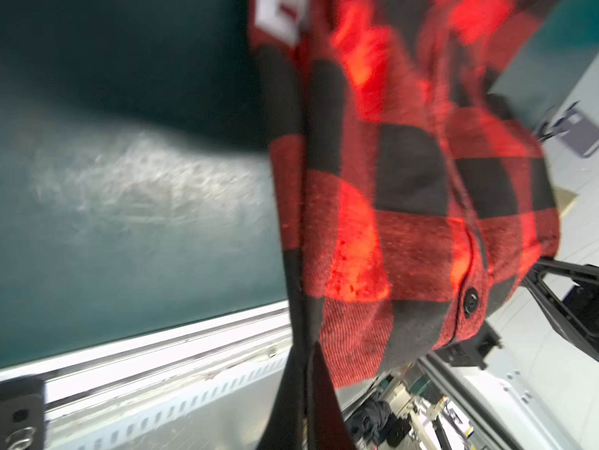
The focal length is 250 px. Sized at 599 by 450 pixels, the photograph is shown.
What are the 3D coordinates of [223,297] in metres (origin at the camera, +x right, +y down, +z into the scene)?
(-0.061, 0.054, 0.205)

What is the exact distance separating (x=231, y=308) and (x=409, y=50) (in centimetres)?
21.4

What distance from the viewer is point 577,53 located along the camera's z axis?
0.37 meters

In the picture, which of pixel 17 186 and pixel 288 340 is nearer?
pixel 17 186

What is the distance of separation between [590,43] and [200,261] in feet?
2.08

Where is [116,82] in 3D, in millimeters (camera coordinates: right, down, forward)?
(-72, -53, 100)

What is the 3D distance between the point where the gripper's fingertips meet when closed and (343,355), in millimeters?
24

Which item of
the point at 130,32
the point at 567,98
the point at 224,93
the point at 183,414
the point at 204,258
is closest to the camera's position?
the point at 130,32

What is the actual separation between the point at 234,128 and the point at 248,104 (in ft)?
0.05

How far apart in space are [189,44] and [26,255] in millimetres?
113

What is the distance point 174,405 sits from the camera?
24.3 centimetres

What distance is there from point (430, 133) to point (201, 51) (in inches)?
4.97

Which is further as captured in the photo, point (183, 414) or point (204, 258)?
point (183, 414)

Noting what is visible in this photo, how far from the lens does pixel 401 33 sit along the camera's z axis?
13.0 centimetres

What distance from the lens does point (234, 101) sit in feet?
0.42

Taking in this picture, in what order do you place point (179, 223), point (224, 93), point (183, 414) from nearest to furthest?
point (224, 93) → point (179, 223) → point (183, 414)

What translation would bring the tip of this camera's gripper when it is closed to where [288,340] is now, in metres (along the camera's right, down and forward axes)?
(-0.014, 0.082, 0.215)

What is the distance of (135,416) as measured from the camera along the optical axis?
21.7cm

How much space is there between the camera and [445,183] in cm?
14.5

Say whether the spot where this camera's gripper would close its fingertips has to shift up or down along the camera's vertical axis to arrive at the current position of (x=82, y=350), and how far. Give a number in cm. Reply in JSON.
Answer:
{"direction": "down", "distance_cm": 2.2}

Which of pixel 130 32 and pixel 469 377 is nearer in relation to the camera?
pixel 130 32

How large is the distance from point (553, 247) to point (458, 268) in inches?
6.56

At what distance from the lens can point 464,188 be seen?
16.7 centimetres

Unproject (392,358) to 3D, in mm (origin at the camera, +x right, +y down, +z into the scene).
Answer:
(46, 61, 124)

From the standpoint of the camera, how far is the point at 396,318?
0.12 metres

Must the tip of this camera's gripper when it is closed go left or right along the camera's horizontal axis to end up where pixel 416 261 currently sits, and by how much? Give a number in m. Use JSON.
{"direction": "right", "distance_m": 0.061}

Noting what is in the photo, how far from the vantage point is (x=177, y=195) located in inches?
5.44
